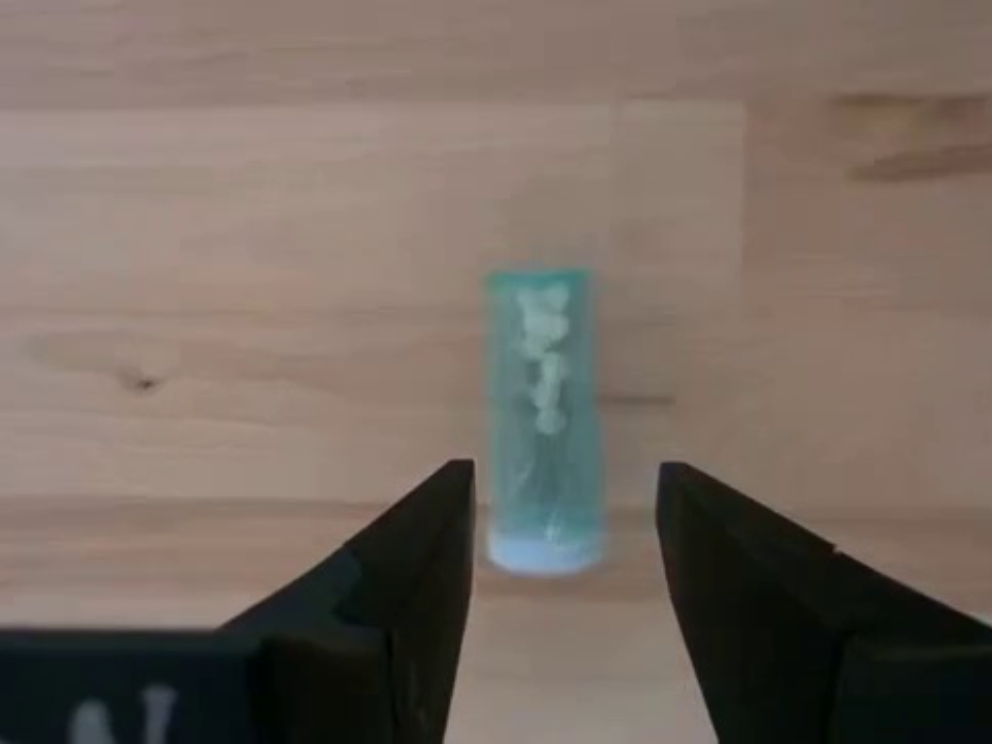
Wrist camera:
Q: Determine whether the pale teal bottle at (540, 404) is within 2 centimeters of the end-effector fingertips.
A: no
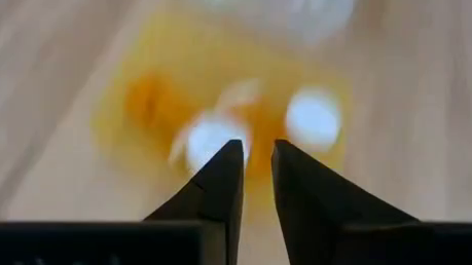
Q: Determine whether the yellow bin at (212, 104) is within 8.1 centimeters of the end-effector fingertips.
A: no
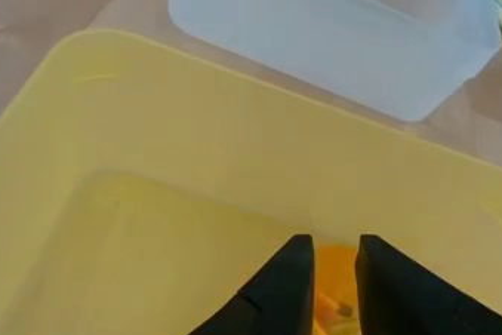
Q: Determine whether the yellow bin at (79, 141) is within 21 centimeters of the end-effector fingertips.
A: yes
